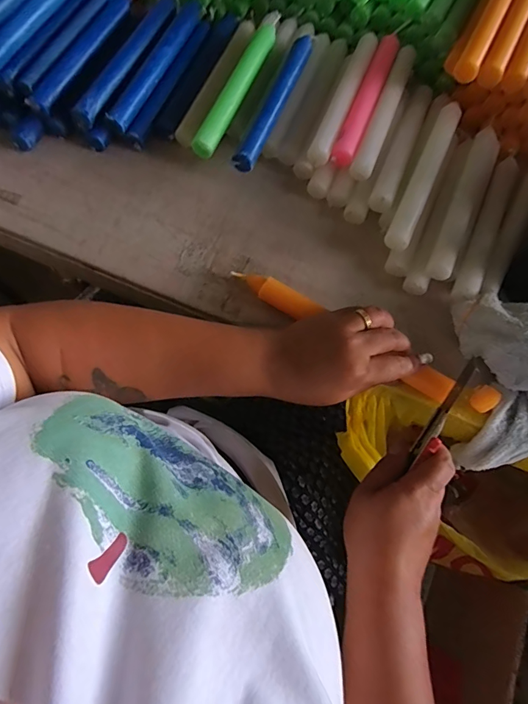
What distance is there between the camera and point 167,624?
181mm

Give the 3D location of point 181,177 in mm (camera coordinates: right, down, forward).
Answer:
(-87, -187, 428)

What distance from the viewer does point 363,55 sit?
17.75 inches

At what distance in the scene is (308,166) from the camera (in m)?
0.419

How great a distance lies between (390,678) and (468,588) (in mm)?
248

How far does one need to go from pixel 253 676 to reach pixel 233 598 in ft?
0.103

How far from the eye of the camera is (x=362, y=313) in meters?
0.333

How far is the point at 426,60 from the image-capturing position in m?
0.490

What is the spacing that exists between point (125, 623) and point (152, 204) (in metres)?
0.363

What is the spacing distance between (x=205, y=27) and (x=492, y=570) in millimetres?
679

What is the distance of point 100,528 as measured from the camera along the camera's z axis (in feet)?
0.655

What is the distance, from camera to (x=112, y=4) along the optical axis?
459 mm

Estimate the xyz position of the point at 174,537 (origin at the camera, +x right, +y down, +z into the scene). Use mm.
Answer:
(-47, 97, 215)

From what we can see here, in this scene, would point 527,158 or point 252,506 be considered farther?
point 527,158

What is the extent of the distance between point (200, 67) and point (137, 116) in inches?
4.22

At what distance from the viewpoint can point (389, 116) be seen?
0.431m

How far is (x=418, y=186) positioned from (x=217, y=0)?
353 mm

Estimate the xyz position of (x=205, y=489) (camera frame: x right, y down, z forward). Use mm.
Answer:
(-37, 85, 254)

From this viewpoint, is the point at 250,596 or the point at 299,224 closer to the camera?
the point at 250,596

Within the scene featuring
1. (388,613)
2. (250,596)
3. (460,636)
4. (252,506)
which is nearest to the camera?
(250,596)

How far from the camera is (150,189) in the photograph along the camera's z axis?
421mm

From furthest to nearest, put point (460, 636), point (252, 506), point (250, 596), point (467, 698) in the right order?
point (460, 636), point (467, 698), point (252, 506), point (250, 596)
